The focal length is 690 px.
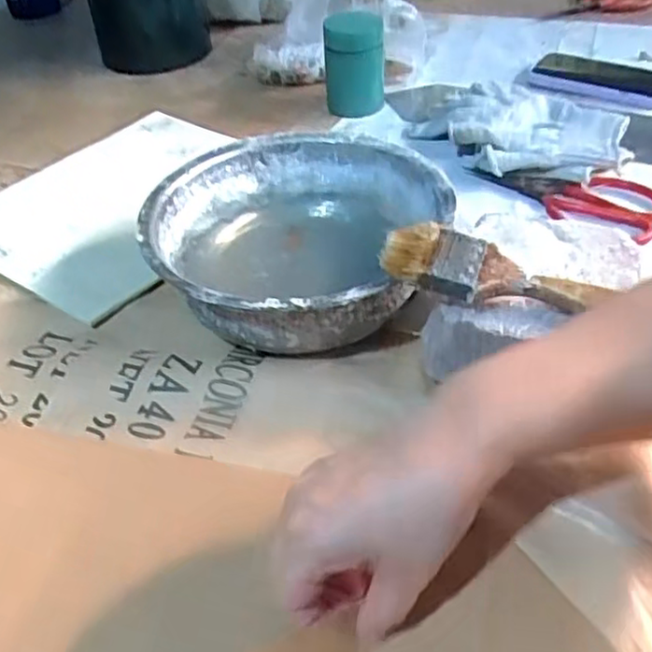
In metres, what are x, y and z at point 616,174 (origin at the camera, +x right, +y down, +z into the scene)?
(0.264, -0.138, 0.631)

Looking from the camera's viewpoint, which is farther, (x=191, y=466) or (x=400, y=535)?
(x=191, y=466)

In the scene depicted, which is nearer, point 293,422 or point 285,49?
point 293,422

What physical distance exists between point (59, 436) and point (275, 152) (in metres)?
0.285

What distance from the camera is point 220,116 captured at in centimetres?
81.9

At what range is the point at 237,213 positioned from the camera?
57.4 centimetres

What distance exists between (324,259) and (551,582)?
10.73 inches

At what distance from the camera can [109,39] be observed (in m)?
0.922

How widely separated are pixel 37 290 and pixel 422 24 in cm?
63.5

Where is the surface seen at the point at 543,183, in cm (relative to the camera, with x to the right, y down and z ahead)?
(19.6, -12.9, 62.7)

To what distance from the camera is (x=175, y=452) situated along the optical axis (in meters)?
0.430

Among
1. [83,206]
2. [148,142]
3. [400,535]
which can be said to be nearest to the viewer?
[400,535]

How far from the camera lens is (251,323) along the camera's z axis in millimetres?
444

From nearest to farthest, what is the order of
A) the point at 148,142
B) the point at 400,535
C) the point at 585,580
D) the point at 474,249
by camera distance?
the point at 400,535 < the point at 585,580 < the point at 474,249 < the point at 148,142

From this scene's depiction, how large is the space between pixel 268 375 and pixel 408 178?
0.645 feet

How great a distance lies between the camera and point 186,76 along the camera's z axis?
0.900 metres

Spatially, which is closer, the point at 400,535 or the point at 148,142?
the point at 400,535

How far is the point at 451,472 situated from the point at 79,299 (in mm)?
369

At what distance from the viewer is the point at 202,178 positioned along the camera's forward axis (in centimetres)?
55.7

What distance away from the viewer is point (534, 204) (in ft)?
2.008

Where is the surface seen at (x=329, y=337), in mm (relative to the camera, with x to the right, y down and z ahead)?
(2, 8, 455)

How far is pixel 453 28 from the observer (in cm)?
97.8

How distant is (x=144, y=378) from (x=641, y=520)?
1.039 feet
